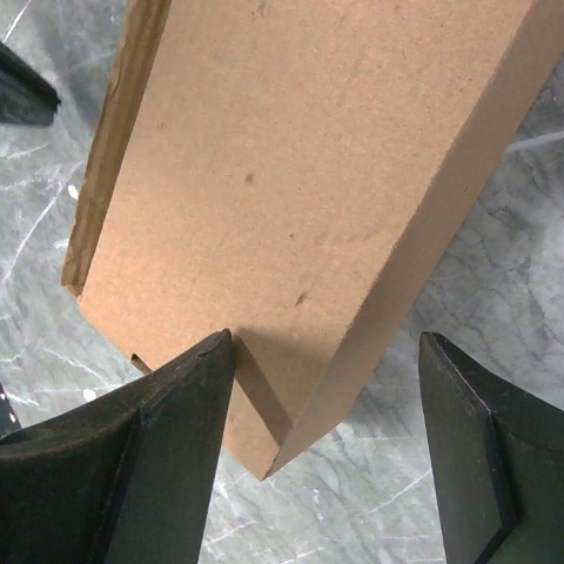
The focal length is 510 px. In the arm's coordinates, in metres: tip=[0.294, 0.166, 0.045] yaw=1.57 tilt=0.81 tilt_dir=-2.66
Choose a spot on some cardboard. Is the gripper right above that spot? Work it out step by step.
Cardboard: pixel (311, 143)
Where the gripper would land: (328, 343)
Error right in the picture: about 0.003 m
Error up in the picture: about 0.056 m
Picture right, in the arm's axes = (cos(yaw), sin(yaw)) = (cos(1.57), sin(1.57)) = (0.001, 1.000)
Picture up, in the arm's axes = (-sin(yaw), cos(yaw)) = (-1.000, 0.001)
Move = error right * picture right + error up * picture up = 0.003 * (0.001, 1.000) + 0.056 * (-1.000, 0.001) = (-0.056, 0.003) m
Goal = tip + move = (0.294, 0.166) + (-0.056, 0.003) = (0.238, 0.169) m
Distance to move = sqrt((-0.056)^2 + 0.003^2) = 0.056 m
Lined up (within 0.02 m)? 0.056 >= 0.02, so no
